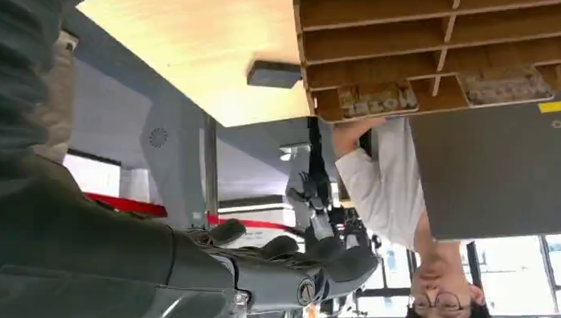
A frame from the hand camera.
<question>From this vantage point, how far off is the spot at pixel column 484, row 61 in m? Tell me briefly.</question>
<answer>Approximately 0.254m.</answer>
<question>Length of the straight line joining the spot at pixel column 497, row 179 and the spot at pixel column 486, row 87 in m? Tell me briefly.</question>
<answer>Roughly 0.161m in a straight line.</answer>
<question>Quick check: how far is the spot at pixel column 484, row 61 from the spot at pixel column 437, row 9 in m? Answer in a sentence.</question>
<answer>The distance is about 0.068m.</answer>
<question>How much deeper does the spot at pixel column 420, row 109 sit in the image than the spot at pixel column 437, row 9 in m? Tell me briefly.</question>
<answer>By about 0.061m.</answer>
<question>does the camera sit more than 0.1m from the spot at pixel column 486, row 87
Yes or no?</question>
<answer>yes</answer>
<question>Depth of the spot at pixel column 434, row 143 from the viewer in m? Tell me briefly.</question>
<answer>About 0.391m from the camera.</answer>
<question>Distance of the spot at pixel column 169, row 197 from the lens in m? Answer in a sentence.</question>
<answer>It's roughly 1.459m from the lens.</answer>
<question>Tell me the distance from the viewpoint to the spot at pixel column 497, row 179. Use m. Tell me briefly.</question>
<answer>Roughly 0.363m from the viewpoint.</answer>
